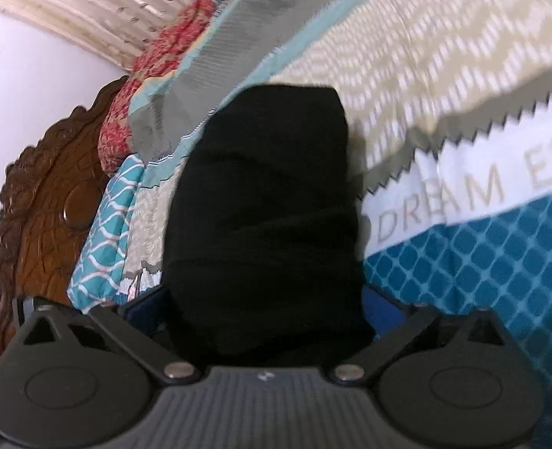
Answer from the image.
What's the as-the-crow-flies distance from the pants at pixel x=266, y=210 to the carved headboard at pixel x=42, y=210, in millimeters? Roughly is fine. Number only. 1204
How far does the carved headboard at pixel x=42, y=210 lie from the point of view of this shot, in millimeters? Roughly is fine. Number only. 890
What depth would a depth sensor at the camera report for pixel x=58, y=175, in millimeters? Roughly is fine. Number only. 975
